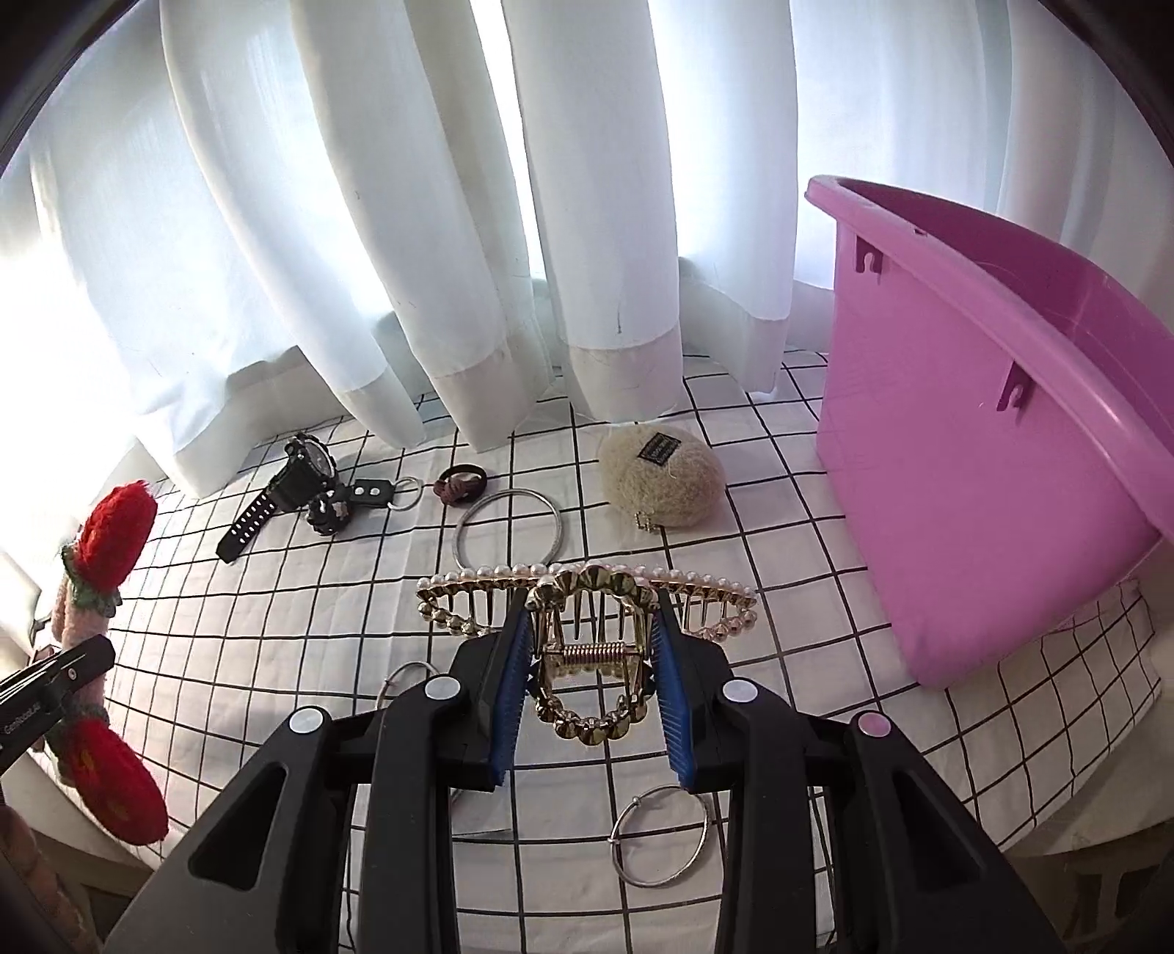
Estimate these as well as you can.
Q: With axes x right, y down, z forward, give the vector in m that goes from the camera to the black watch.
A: (-0.226, -0.010, 0.283)
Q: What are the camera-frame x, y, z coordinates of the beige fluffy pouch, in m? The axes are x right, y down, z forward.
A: (0.038, -0.011, 0.242)
